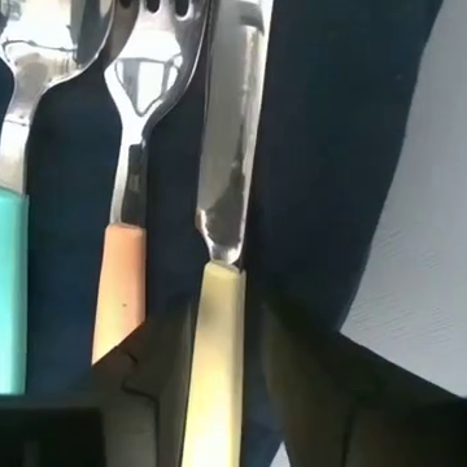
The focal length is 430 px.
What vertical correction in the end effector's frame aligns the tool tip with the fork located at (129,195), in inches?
The gripper's vertical error to the fork located at (129,195), expressed in its own frame, is 1.1 inches up.
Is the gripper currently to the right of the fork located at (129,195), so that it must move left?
yes
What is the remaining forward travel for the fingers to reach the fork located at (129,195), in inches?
Only counting the approach direction, the fork located at (129,195) is forward of the fingertip plane by 0.2 inches.
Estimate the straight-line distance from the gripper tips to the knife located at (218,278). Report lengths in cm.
From the end effector fingertips to the knife located at (218,278) it is 1.2 centimeters.
